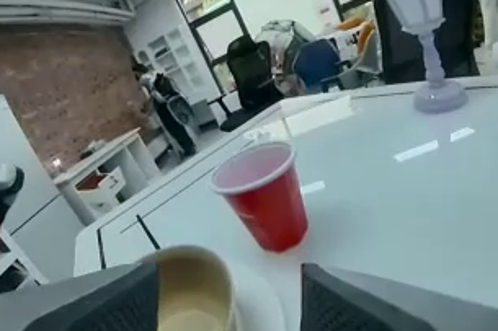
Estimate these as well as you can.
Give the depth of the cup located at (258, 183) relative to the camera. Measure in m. 0.157 meters from the camera.
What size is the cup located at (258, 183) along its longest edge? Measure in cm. I'd guess 8.8 centimeters.
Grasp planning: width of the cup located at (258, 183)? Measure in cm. Best guess: 5.3 centimeters.
